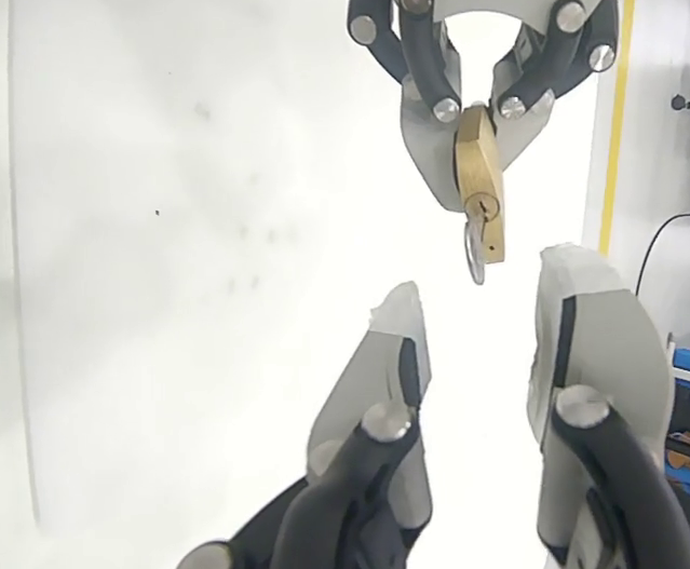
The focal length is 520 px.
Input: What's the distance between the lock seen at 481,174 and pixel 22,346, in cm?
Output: Just about 21.2 centimeters.
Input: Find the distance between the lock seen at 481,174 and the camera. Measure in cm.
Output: About 15.1 centimeters.
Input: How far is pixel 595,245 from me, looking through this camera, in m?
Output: Maybe 1.997 meters.
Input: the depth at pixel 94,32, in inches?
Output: I'd say 9.4 inches.
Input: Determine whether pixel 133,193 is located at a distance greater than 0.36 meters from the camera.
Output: No
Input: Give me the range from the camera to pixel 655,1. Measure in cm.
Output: Its depth is about 199.7 centimeters.
